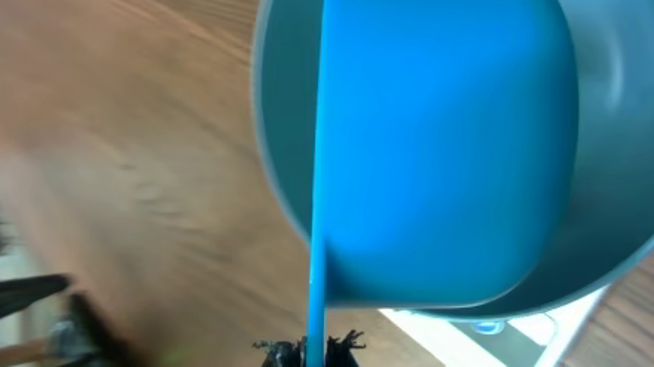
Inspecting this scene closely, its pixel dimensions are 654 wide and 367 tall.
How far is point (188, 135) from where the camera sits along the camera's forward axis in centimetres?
41.6

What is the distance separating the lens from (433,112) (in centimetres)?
8.7

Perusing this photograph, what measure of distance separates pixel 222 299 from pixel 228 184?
0.323 ft

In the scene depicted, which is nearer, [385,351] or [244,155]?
[385,351]

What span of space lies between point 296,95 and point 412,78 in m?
0.14

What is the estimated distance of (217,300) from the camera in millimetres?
408

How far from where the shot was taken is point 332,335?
32.6 cm

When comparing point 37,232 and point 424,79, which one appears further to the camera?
point 37,232

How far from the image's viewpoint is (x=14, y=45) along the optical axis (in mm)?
666

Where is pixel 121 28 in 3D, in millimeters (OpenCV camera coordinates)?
(-203, -152, 475)

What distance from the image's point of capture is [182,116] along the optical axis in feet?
1.38

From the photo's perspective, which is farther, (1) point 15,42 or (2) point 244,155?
(1) point 15,42

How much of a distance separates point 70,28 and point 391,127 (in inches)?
22.75

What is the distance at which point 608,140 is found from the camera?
7.01 inches

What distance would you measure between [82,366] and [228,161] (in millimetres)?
295

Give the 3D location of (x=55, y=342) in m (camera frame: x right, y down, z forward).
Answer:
(-0.319, 0.187, 0.558)

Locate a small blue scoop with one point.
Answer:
(446,122)

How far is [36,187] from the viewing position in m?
0.66
